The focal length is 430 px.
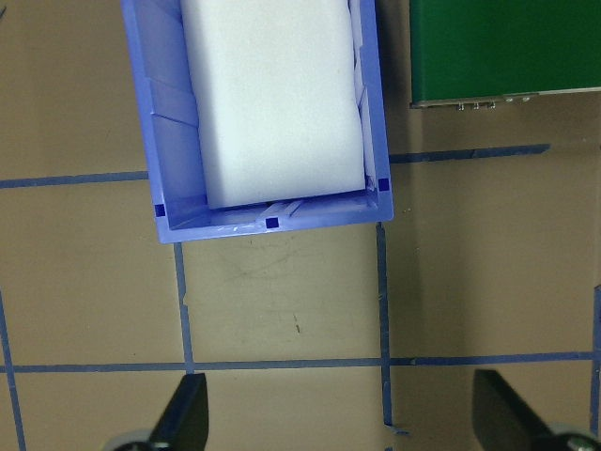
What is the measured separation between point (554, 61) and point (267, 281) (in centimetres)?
38.0

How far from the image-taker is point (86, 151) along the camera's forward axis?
0.535 m

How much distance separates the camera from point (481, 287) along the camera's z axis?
1.679 ft

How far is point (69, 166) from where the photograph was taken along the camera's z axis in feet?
1.772

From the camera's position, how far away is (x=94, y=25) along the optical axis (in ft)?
1.672

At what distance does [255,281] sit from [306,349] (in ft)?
0.350

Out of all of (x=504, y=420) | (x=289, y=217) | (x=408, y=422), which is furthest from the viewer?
(x=408, y=422)

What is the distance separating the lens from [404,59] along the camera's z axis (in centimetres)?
48.1

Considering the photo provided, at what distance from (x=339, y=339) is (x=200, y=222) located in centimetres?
23.7

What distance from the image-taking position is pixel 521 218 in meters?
0.495

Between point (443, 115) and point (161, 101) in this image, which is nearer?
point (161, 101)

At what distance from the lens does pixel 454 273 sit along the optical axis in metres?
0.512

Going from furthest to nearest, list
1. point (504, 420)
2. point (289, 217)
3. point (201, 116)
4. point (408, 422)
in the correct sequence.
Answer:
point (408, 422)
point (201, 116)
point (289, 217)
point (504, 420)

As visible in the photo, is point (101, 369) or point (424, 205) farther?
point (101, 369)

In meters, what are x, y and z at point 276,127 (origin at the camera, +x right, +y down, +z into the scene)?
(-0.030, -0.106, 0.467)

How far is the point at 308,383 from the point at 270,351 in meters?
0.063

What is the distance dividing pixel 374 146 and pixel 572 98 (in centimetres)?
26.3

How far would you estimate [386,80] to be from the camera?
48.6 cm

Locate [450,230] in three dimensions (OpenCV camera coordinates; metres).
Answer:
(0.170, 0.005, 0.505)

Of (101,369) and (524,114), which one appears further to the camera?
(101,369)

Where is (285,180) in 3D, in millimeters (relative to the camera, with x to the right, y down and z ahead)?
(-21, -49, 475)

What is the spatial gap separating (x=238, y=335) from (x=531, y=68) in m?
0.438

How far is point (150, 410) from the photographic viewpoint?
0.582 meters
